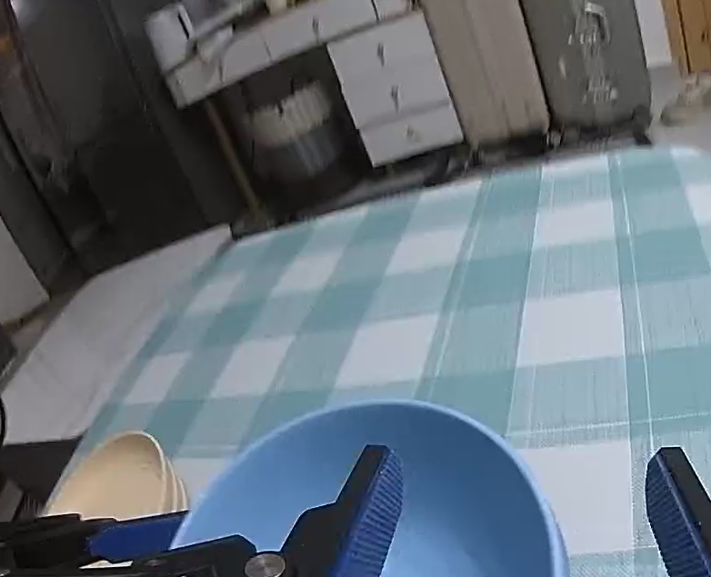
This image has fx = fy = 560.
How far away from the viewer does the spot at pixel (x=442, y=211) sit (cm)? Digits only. 62.9
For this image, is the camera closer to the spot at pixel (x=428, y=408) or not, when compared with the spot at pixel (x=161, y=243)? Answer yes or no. yes
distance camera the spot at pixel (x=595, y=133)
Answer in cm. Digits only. 168.5
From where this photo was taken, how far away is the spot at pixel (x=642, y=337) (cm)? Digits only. 34.2
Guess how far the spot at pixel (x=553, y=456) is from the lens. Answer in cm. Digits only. 30.1
